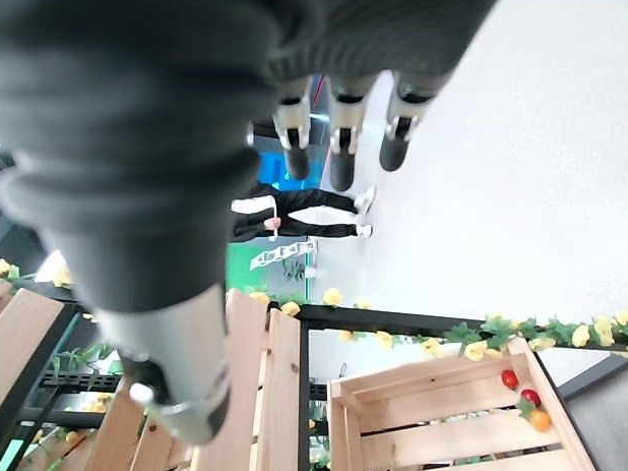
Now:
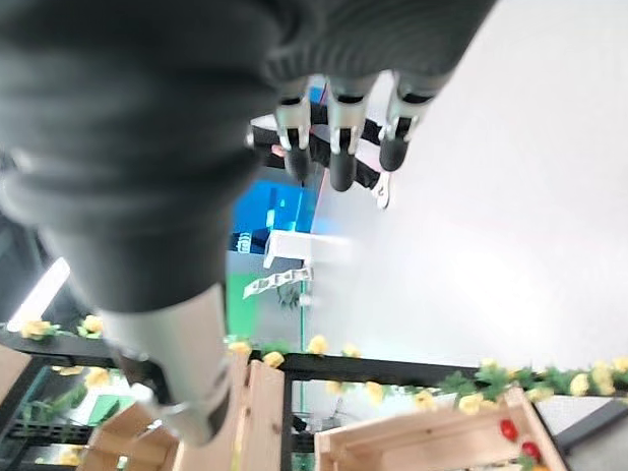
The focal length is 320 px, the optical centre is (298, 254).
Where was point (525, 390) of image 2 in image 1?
[528, 340]
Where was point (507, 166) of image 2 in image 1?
[520, 128]
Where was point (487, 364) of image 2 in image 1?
[492, 317]
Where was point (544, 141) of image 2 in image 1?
[559, 101]
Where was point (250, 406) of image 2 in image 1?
[271, 348]
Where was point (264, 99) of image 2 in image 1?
on the gripper
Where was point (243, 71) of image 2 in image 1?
on the gripper
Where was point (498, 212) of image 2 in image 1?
[509, 175]
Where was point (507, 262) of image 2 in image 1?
[515, 226]
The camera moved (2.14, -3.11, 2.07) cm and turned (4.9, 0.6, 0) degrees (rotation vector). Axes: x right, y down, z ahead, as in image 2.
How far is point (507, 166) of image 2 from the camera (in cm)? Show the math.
Match in image 1: (520, 128)
Lens distortion: small
With the camera's turn undone = (520, 128) rotated by (-4.9, -0.6, 0) degrees = (509, 159)
Shift in y = 159 - 166 = -7 px, too small to triangulate
Depth ≈ 129.0 cm
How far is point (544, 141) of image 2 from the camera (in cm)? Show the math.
Match in image 1: (559, 101)
Lens distortion: small
With the camera's turn undone = (559, 101) rotated by (-4.9, -0.6, 0) degrees = (544, 134)
Shift in y = 134 - 141 = -7 px, too small to triangulate
Depth ≈ 112.8 cm
